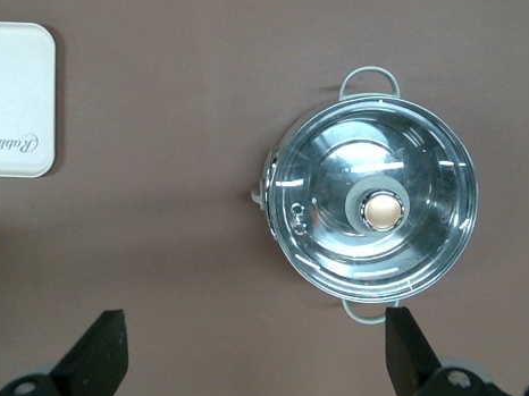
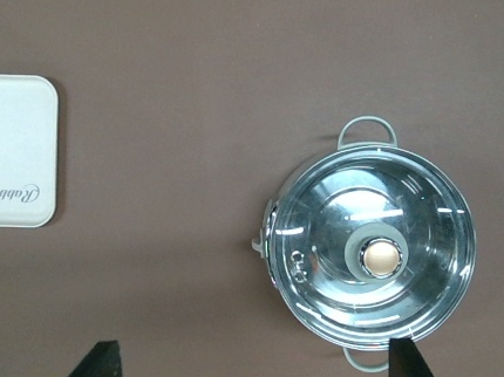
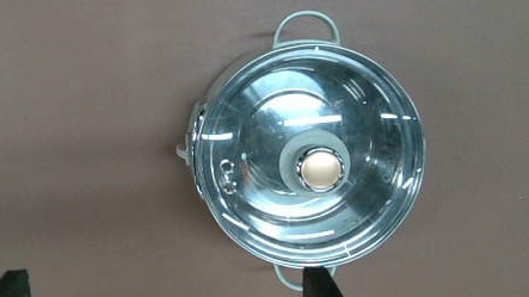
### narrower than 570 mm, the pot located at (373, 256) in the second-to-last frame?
Yep

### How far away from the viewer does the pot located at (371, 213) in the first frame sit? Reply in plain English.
The depth is 466 mm.

